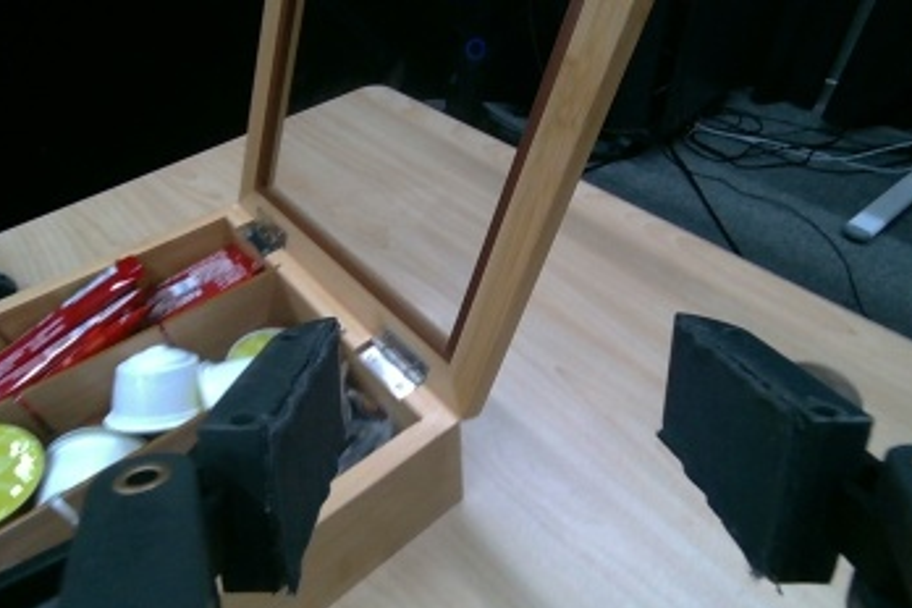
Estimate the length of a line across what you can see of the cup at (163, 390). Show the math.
Real size: about 3.9 cm
Edges: (114, 390), (197, 390)
Apparent size = 197 - 114 = 83 px
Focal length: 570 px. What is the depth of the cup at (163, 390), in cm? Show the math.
Depth = focal length * real size / apparent size = 570 * 3.9 / 83 = 26.8 cm
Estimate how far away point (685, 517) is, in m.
0.294
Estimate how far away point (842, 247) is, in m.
1.418
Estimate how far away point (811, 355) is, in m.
0.368
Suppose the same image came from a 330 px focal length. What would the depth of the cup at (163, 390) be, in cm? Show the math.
Depth = focal length * real size / apparent size = 330 * 3.9 / 83 = 15.5 cm
